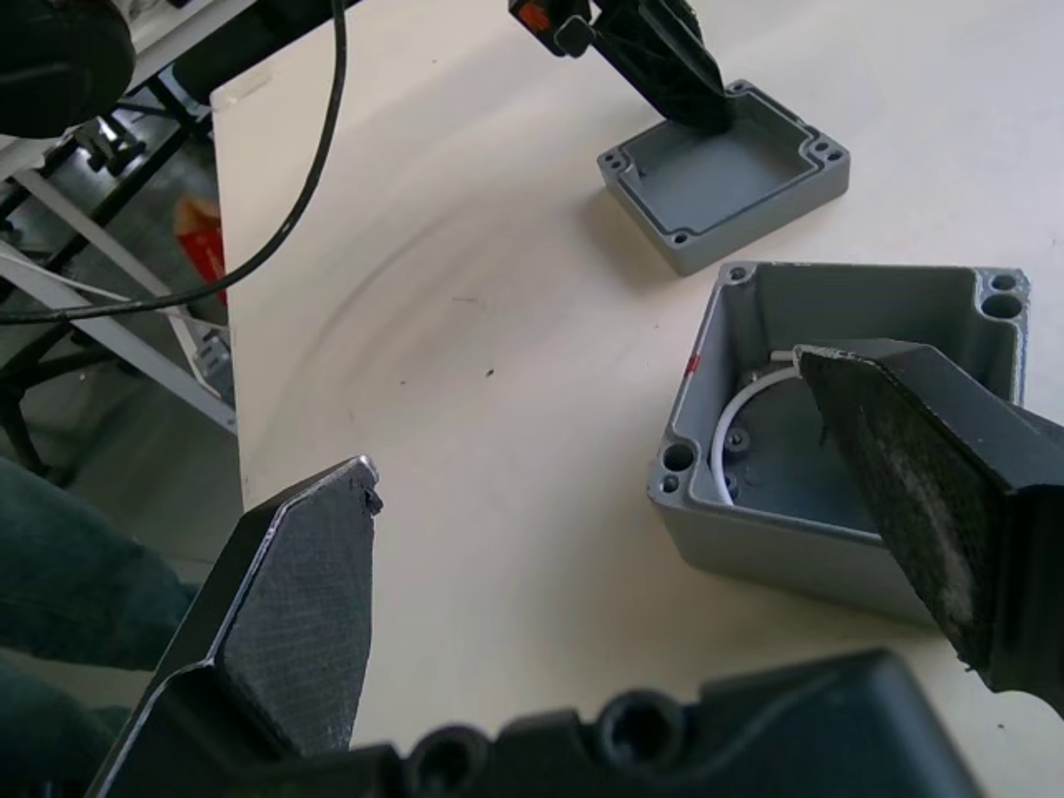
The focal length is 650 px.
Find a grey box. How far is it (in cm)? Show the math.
Pixel: (700, 192)
Opposite edges: (636, 220), (811, 126)
Apparent span = √((811 − 636)² + (220 − 126)²) = 199 px
Real span ≈ 7.7 cm
Distance from the camera = focal length × real span / apparent span = 650 × 7.7 / 199 = 25.2 cm
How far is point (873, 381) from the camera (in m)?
0.084
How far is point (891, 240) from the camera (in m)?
0.226
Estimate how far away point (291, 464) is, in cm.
24.4
